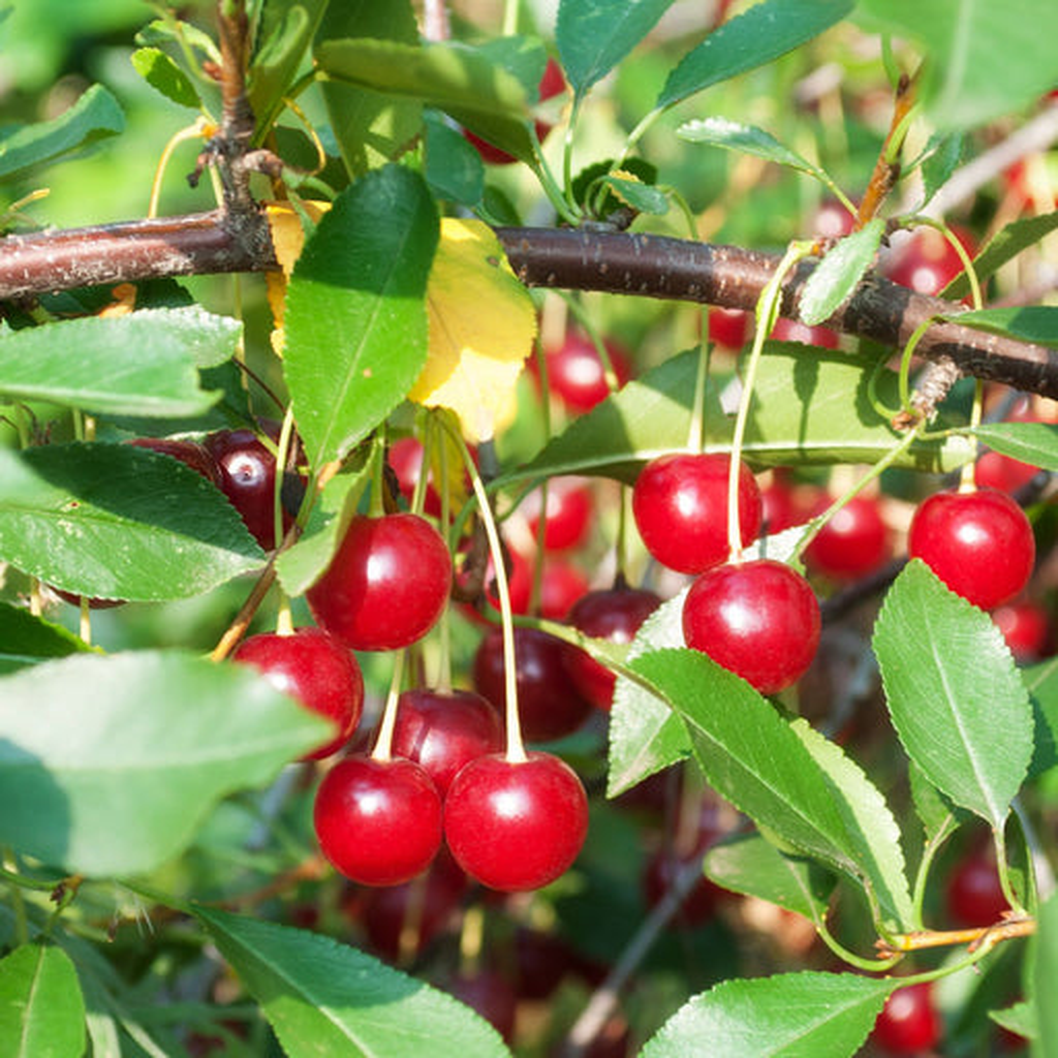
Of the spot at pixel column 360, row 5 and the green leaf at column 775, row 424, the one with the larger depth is the green leaf at column 775, row 424.
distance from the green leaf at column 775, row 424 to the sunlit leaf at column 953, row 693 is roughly 2.0in
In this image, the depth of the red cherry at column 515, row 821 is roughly 10.6in.
